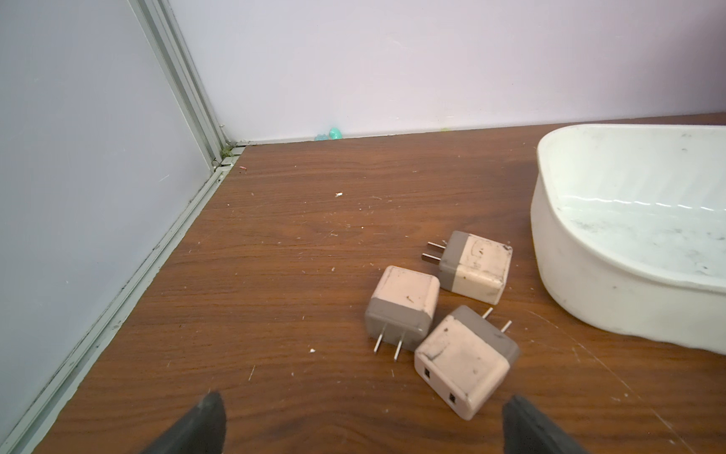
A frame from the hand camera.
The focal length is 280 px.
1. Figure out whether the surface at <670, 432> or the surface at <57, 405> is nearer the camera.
The surface at <670, 432>.
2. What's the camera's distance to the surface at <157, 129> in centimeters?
Around 34.9 centimetres.
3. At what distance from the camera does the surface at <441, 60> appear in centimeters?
Around 39.4 centimetres.
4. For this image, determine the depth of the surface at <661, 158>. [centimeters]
Around 24.0 centimetres.
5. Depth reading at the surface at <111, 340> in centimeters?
Around 22.4 centimetres.
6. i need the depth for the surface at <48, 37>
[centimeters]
Around 25.0 centimetres.
